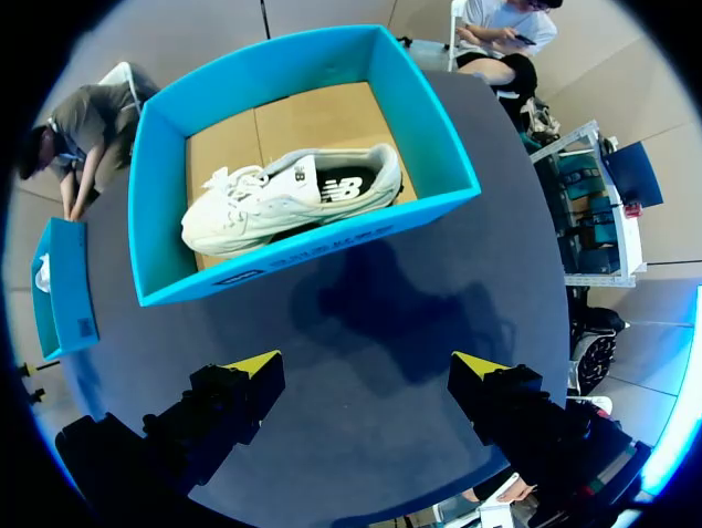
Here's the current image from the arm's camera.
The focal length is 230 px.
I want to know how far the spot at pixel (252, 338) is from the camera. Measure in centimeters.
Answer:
31.0 centimeters
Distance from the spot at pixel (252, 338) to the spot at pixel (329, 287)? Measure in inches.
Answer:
5.5 inches
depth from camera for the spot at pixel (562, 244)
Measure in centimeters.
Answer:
94.7 centimeters
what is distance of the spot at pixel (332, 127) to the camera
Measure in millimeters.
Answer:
327 millimeters
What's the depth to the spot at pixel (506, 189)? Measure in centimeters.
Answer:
35.2 centimeters
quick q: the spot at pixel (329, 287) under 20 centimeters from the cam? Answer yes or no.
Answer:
No
